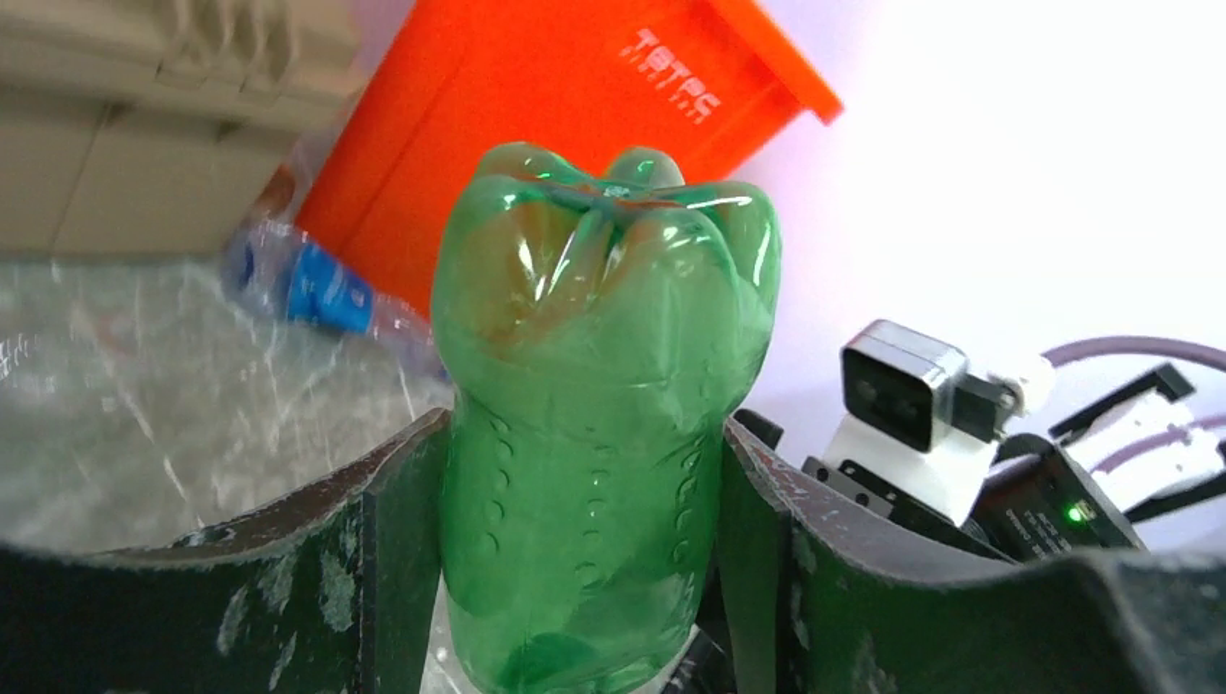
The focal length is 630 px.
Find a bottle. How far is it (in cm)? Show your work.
Position in the image: (286, 281)
Edges: (232, 242), (432, 375)
Apparent size = √((432 − 232)² + (375 − 242)²) = 240 px
True size ≈ 18.2 cm
Depth = focal length × true size ÷ apparent size = 630 × 18.2 ÷ 240 = 47.8 cm
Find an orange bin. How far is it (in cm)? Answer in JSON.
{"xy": [584, 78], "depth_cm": 42.6}
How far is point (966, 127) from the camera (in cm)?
70.0
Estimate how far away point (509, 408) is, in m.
0.108
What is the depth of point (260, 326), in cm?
45.3
